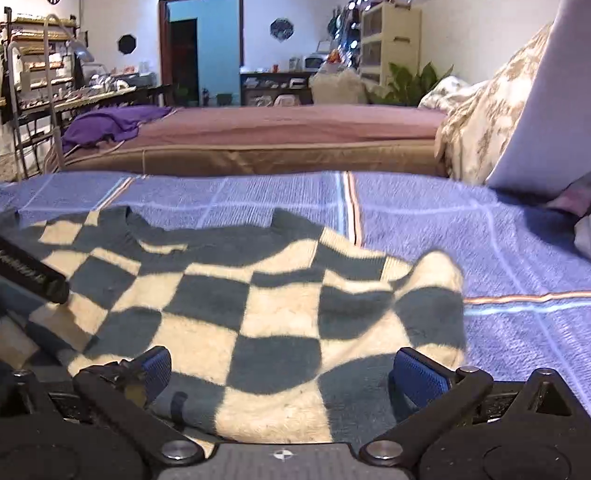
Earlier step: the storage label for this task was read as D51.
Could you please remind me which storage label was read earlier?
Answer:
The label was D51.
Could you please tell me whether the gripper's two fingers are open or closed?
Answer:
The gripper's two fingers are open.
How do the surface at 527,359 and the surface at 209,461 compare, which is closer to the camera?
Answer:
the surface at 209,461
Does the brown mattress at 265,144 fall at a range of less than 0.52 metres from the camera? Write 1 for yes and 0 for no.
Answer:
0
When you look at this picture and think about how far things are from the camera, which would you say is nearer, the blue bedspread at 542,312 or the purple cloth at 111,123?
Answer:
the blue bedspread
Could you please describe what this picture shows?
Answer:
A robot gripper is positioned in front of a dark and cream checkered garment lying on a blue striped bedspread, with a mattress and a cluttered room in the background.
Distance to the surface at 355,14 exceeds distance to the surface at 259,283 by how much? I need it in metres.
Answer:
2.606 metres
